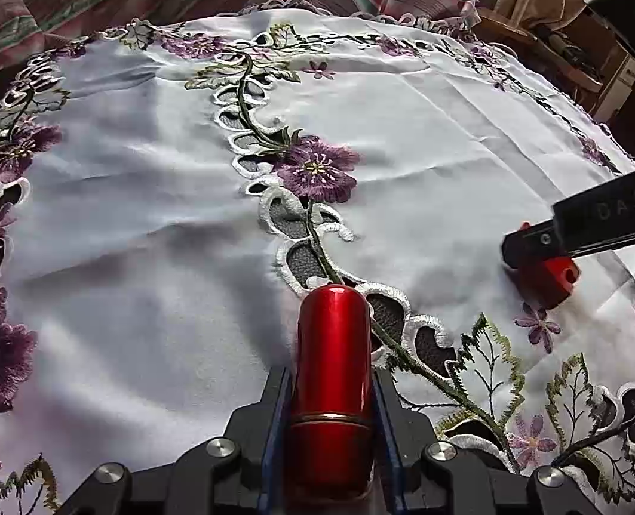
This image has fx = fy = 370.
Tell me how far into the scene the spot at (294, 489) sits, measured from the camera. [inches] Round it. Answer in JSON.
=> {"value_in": 3}
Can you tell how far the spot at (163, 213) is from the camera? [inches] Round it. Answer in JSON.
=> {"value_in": 6}
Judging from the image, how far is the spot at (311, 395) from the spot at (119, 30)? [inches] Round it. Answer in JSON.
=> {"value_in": 16}
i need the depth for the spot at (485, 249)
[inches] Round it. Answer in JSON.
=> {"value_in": 7}
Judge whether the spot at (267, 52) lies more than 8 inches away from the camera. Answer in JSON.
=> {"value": true}
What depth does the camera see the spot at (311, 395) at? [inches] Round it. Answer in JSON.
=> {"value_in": 4}
